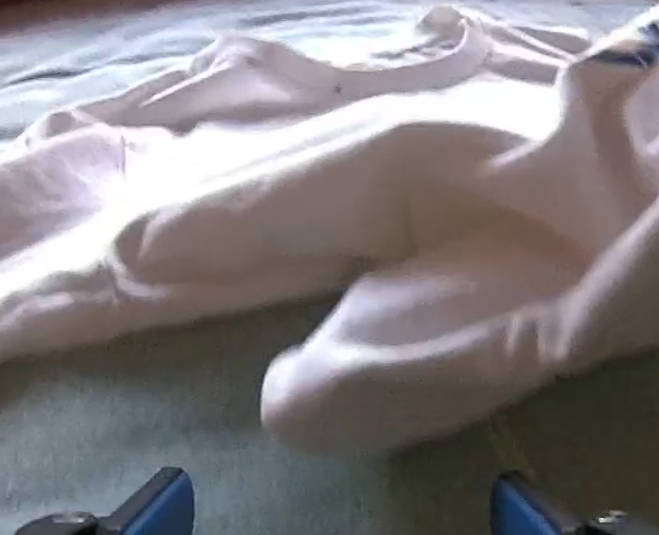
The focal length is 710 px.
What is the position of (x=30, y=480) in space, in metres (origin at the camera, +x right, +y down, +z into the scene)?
(-0.080, 0.056, 0.171)

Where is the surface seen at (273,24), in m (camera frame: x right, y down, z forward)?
(-0.040, -0.171, 0.475)

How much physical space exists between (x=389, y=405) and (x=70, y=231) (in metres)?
0.144

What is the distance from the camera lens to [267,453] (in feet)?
0.602

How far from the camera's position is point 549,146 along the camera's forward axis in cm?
18.1

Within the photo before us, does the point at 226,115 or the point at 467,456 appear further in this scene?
the point at 226,115

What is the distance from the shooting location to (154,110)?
0.340 metres

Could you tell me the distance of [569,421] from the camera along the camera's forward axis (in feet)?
0.644

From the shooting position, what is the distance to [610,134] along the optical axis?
6.95 inches

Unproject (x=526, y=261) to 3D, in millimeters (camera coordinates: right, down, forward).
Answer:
(52, -2, 182)

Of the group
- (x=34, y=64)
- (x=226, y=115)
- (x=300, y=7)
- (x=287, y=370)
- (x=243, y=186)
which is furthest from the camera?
(x=300, y=7)

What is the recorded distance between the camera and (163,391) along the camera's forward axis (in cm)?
19.9

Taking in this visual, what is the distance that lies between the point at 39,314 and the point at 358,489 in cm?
10.6

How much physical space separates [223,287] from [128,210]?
2.32 inches

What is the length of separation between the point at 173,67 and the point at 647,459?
340 millimetres

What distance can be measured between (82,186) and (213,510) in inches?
5.90

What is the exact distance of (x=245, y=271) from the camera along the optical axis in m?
0.220

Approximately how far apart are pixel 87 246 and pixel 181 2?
0.358 metres

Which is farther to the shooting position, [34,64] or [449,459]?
[34,64]

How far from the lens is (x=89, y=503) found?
167mm

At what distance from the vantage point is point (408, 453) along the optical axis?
18.5cm

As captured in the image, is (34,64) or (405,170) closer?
(405,170)

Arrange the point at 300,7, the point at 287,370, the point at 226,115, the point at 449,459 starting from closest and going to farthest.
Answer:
the point at 287,370 → the point at 449,459 → the point at 226,115 → the point at 300,7
